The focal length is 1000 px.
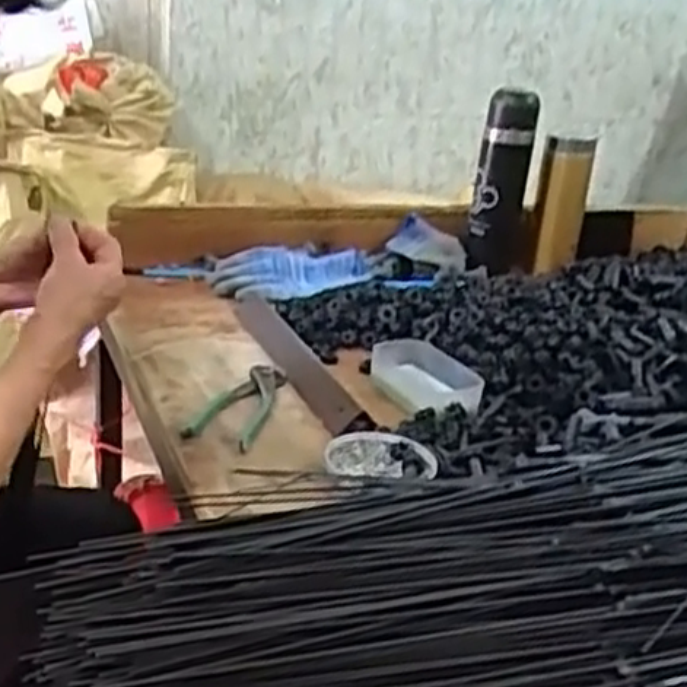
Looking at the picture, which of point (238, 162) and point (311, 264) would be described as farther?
point (238, 162)

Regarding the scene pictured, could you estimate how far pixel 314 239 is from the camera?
1274 millimetres

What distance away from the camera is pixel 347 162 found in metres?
2.798

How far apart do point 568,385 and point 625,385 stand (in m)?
0.063

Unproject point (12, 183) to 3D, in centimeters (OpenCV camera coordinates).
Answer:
(-65.5, -31.8, 194.1)

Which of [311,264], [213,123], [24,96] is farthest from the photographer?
[213,123]

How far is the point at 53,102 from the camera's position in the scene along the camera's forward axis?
2.107m

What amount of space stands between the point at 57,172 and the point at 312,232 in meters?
1.078

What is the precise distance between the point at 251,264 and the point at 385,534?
2.001 ft

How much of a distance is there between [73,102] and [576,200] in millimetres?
1318

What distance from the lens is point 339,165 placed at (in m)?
2.791

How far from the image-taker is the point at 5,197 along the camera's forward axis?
192.6cm

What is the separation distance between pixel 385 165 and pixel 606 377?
190.9 cm

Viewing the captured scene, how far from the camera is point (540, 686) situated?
1.842 feet

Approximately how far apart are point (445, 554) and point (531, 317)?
46.2cm

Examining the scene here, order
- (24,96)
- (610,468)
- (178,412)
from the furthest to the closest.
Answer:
(24,96) → (178,412) → (610,468)

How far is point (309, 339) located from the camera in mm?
1030

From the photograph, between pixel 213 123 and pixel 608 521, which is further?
pixel 213 123

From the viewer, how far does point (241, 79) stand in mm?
2569

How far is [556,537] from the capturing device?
63.9cm

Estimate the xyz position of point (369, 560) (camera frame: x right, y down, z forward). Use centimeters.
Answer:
(1.6, 13.4, 61.0)

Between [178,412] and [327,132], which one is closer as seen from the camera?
[178,412]

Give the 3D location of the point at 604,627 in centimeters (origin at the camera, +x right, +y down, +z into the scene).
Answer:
(15.1, 16.5, 58.7)
